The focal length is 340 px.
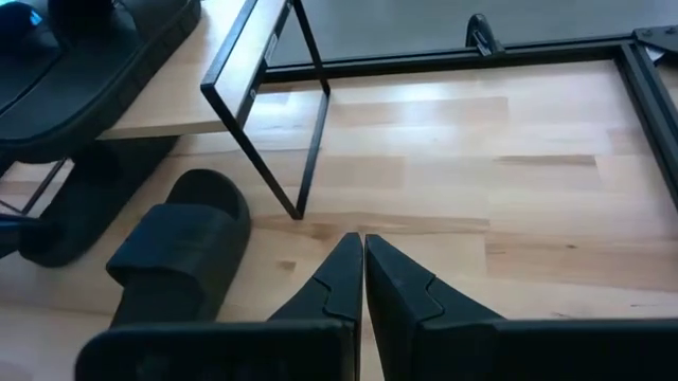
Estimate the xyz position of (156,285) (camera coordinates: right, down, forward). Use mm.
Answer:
(-160, 84, 305)

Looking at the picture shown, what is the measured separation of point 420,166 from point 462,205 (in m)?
0.064

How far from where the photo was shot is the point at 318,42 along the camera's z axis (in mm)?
540

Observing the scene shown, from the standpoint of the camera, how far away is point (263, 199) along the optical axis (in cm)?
39.5

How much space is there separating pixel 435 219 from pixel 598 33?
316mm

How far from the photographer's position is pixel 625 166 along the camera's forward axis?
32.0 cm

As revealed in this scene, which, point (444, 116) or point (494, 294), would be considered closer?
point (494, 294)

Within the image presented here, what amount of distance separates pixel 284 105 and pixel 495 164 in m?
0.281

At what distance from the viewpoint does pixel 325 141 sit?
1.393ft

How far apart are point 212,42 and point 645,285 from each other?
1.368ft

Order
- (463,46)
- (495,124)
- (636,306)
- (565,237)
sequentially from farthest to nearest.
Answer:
(463,46) → (495,124) → (565,237) → (636,306)

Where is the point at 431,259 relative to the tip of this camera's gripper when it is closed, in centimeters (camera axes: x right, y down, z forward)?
(7.4, 4.4, 20.3)

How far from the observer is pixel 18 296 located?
0.400m

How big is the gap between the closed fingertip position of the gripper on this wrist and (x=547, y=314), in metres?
0.231

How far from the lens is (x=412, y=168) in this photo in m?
0.373

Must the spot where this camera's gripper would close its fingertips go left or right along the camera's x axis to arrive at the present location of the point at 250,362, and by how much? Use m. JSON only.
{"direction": "left", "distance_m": 0.020}

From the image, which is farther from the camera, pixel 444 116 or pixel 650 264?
pixel 444 116

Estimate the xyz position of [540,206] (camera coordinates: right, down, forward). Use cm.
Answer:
(18.6, 1.5, 31.6)

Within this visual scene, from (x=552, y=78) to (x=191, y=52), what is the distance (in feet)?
1.294

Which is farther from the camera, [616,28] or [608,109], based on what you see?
[616,28]

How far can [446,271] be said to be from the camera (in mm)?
303

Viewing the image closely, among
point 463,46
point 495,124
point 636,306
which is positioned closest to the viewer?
point 636,306

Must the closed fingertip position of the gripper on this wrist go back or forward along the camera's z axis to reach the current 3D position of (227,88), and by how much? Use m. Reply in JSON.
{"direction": "forward", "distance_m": 0.158}

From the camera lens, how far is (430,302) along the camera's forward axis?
6.6 centimetres

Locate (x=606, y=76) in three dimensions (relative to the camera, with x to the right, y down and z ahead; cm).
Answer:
(30.1, -12.7, 38.5)

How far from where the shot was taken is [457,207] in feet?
1.098

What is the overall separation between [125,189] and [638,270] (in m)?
0.528
